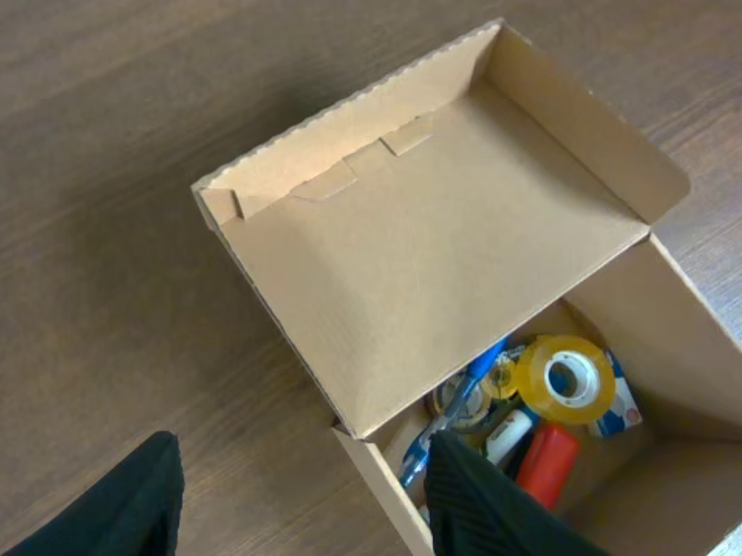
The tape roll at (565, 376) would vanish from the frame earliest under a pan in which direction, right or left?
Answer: left
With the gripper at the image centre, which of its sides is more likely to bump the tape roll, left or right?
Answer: right
